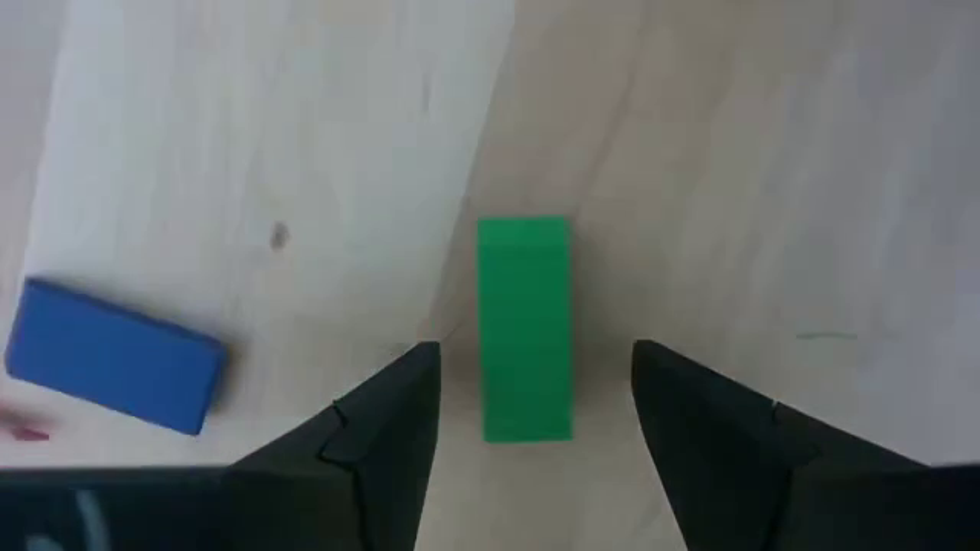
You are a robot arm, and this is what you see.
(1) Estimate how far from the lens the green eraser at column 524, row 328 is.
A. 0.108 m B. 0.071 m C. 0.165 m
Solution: A.
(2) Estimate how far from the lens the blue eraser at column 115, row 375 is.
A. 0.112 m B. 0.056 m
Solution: A.
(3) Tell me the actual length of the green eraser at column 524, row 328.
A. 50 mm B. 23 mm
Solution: A.
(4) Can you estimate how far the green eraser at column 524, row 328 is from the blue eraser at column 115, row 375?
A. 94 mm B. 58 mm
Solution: A.
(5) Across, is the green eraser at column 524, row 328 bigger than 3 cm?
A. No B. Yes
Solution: A.
